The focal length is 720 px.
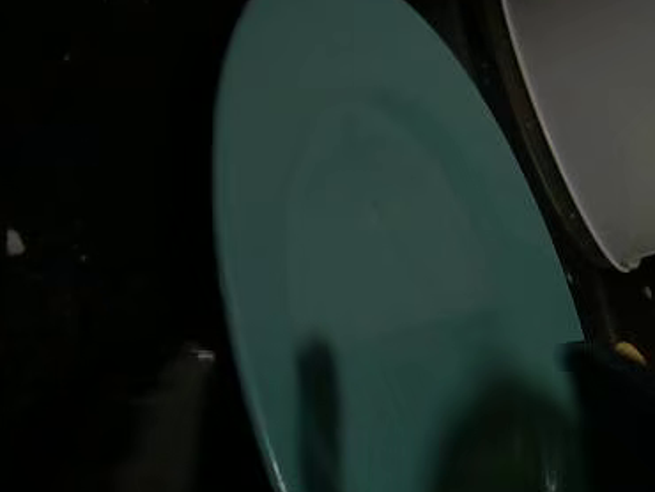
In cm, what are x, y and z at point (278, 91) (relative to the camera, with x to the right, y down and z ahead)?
(-1.1, -3.5, 16.7)

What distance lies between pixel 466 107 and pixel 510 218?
0.158ft

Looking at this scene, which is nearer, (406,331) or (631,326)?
(406,331)

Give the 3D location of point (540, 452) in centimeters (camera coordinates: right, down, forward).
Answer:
(7.1, 6.8, 23.4)

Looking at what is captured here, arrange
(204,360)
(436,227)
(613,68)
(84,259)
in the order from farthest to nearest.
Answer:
1. (613,68)
2. (436,227)
3. (84,259)
4. (204,360)

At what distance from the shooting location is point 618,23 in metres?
0.330

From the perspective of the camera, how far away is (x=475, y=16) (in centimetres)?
36.8

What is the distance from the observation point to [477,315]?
240mm

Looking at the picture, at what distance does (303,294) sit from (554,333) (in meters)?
0.147

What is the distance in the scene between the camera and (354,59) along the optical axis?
20.2 cm

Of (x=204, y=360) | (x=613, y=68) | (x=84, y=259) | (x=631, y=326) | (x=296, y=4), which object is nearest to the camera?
(x=204, y=360)

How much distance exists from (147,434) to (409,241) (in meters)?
0.145

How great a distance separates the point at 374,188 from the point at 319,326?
2.55 inches

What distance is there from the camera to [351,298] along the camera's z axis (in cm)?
17.9

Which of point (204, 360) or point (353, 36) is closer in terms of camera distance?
point (204, 360)

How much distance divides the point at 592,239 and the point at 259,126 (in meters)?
0.285

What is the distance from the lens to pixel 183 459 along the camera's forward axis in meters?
0.084

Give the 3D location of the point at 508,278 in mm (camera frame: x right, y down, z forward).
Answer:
(68, 12, 267)

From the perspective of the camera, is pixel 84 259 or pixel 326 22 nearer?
pixel 84 259

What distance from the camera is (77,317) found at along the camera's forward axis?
0.124 m

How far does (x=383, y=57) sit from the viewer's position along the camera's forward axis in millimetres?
211

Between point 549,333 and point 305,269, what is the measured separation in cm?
14.1

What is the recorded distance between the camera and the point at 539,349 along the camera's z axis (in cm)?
26.3
